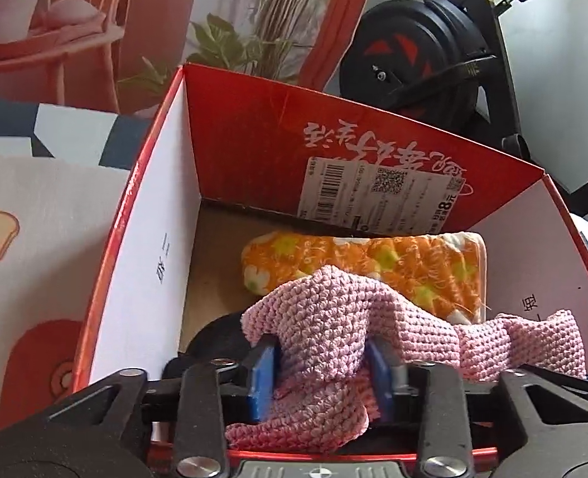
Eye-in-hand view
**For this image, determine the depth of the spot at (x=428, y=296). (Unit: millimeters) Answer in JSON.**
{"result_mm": 262}

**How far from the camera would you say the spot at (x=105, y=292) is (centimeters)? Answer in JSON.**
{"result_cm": 14.4}

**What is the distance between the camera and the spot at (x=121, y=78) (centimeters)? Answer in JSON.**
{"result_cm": 66.5}

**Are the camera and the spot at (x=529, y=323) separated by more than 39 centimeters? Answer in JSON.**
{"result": false}

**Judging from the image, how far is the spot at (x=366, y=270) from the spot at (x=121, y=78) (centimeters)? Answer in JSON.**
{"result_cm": 61.3}

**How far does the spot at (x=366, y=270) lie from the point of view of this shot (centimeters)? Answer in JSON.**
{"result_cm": 27.5}

